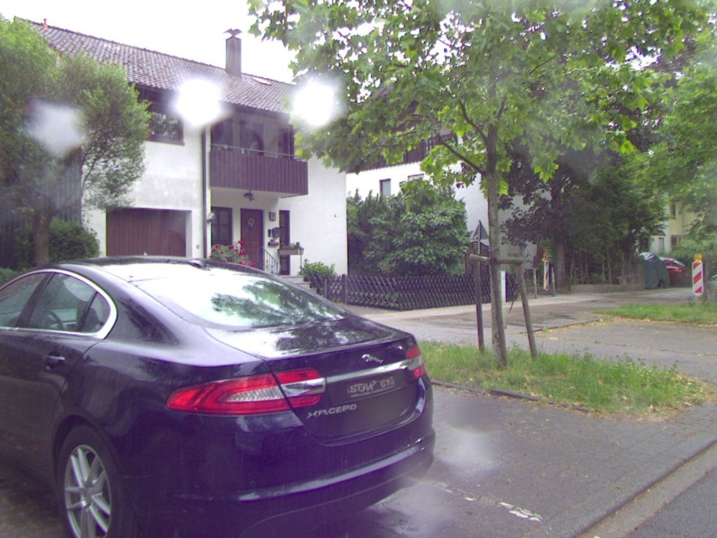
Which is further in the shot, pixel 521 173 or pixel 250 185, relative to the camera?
pixel 521 173

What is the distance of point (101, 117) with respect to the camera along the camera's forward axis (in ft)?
38.0

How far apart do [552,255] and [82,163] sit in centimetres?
2286

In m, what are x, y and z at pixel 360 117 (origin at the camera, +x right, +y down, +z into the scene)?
(0.01, -1.57, 6.72)

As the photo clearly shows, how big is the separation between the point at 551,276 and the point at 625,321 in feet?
32.2

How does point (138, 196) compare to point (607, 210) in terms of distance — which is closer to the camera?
point (138, 196)

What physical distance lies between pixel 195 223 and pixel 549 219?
1267cm

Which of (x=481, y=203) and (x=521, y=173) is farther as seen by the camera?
(x=481, y=203)

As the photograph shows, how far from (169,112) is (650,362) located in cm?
1261

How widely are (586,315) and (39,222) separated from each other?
1231cm

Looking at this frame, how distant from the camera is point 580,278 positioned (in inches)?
1014

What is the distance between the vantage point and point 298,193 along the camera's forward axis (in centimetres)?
1992

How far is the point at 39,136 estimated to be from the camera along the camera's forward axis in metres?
9.76

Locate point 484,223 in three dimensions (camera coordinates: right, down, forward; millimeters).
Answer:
(5807, -2090, 30347)

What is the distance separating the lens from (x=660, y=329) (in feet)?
44.5

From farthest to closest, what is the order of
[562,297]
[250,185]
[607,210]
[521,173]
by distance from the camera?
[607,210]
[521,173]
[562,297]
[250,185]

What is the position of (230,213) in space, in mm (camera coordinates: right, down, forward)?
(-4003, -1651, 19087)

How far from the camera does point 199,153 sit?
1667cm

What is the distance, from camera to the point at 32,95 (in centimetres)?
1019

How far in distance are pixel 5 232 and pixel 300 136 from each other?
857 centimetres

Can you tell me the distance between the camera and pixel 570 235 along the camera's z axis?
26219mm

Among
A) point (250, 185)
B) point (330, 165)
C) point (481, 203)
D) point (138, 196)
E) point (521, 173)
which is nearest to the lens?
point (330, 165)

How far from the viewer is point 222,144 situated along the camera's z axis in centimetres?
1709
